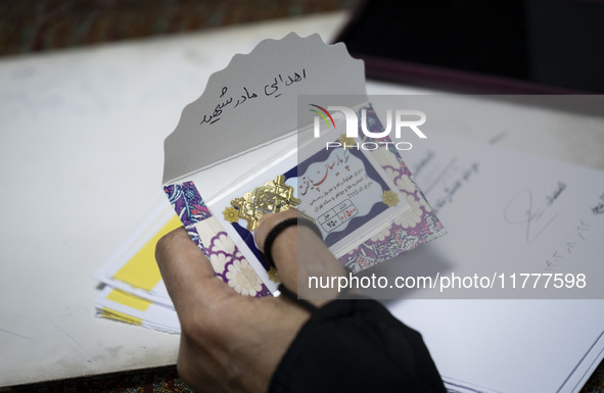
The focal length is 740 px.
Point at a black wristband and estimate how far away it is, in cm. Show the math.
Position in the image: (282, 229)
Endpoints: (265, 247), (309, 219)
Span in pixels = √((309 - 265)² + (247 - 219)²) = 52 px
Real span ≈ 2.4 cm
Distance = focal length × real span / span in pixels = 740 × 2.4 / 52 = 34.2 cm
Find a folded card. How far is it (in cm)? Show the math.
Position in the image: (290, 162)
Endpoints: (180, 121), (444, 230)
Span in pixels = √((444 - 180)² + (230 - 121)²) = 286 px
Real span ≈ 14.7 cm
Distance = focal length × real span / span in pixels = 740 × 14.7 / 286 = 38.0 cm
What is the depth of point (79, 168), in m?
0.500
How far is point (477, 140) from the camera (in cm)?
49.7
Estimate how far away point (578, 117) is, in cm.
50.3
